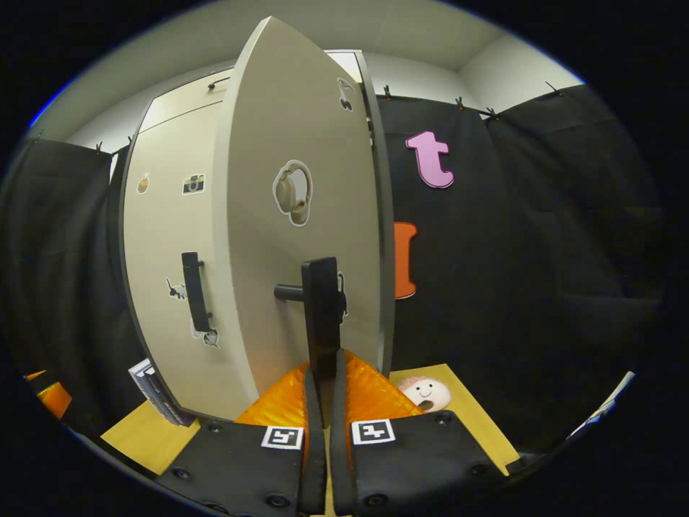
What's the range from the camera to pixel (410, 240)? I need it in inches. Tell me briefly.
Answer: The depth of pixel (410, 240) is 31.3 inches.
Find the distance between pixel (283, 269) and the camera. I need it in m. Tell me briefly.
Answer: Pixel (283, 269) sits 0.129 metres from the camera.
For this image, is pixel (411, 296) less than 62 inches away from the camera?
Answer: Yes
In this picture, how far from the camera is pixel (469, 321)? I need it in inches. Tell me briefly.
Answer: Along the camera's viewing axis, pixel (469, 321) is 32.0 inches out.
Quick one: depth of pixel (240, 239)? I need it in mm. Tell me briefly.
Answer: The camera is separated from pixel (240, 239) by 102 millimetres.
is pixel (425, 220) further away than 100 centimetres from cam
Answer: No
